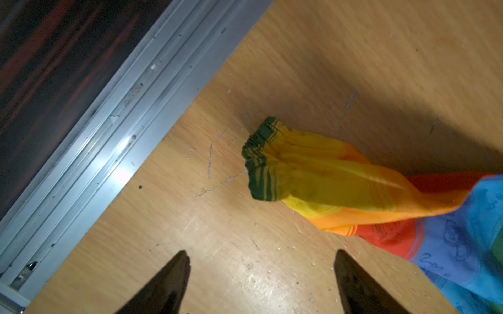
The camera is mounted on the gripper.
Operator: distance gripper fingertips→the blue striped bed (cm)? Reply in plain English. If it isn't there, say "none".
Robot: none
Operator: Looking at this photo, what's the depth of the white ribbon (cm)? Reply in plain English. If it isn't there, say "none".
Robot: none
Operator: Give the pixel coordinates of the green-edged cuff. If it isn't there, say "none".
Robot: [261, 162]
